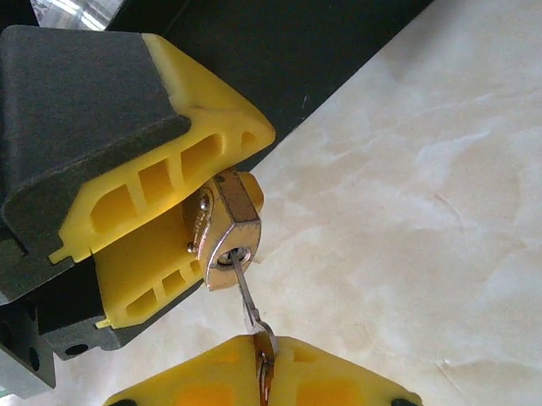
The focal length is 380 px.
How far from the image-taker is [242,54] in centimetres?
13.1

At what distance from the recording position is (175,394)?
6.7 centimetres

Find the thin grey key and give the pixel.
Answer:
(248, 302)

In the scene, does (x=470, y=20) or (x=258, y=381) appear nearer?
(x=258, y=381)

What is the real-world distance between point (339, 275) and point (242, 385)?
0.07m

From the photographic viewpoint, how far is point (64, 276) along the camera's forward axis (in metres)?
0.10

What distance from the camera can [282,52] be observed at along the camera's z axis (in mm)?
136

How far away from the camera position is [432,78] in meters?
0.13

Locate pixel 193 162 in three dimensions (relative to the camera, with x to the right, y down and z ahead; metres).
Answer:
(-0.018, -0.010, 0.091)

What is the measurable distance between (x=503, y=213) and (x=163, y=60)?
0.316 ft

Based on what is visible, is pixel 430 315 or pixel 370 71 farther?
pixel 370 71

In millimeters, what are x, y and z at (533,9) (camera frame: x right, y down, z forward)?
(78, -58, 117)

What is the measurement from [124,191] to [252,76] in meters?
0.08

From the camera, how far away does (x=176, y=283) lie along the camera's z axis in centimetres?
11.5

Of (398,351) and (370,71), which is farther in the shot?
(370,71)

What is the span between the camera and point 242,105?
3.89 inches

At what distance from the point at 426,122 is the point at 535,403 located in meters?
0.08

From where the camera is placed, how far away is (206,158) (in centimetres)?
9.2

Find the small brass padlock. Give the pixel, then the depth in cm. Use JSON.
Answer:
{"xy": [228, 227], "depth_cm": 9.0}
